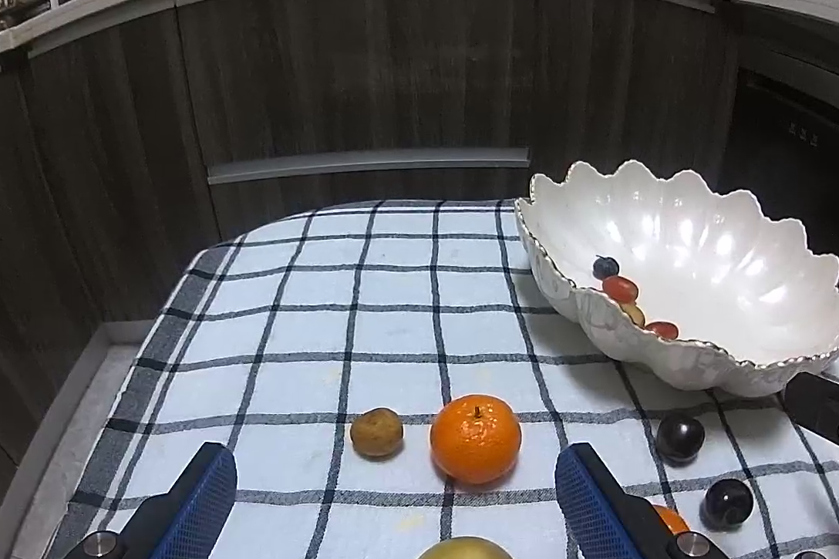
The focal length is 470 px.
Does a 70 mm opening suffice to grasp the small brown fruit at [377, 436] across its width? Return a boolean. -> True
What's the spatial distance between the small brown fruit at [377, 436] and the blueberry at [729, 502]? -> 188 mm
